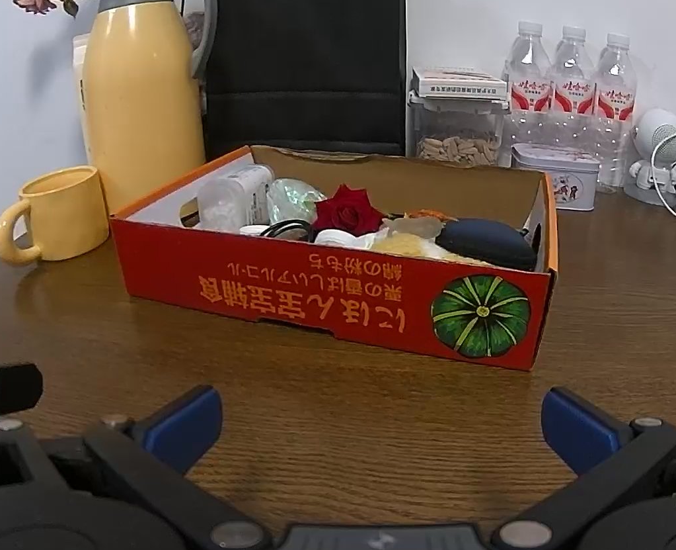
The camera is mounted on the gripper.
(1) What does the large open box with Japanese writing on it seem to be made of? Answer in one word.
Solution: Cardboard
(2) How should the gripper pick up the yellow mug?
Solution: Grip it gently by its handle or rim and keep it upright in case there is liquid inside.
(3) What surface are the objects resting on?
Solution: They are resting on a brown table with a wood-grain top.
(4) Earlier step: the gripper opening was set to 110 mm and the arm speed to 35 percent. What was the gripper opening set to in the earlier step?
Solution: The gripper opening was set to 110 mm.
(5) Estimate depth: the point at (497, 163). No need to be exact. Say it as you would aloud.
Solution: fifty-eight centimetres
